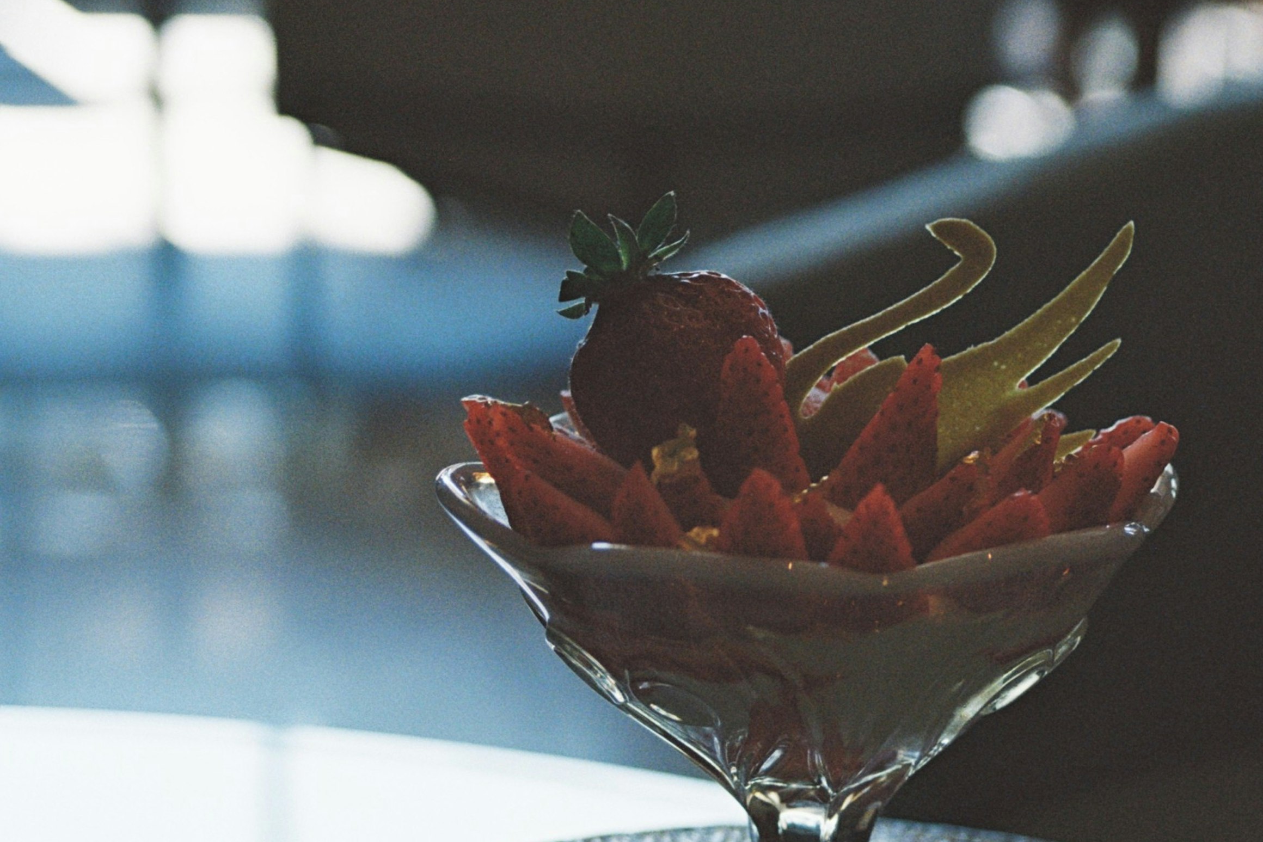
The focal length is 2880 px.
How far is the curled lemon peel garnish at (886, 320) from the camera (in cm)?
80.2
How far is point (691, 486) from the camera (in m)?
0.704
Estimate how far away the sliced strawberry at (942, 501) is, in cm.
70.5
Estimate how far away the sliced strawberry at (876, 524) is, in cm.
66.6
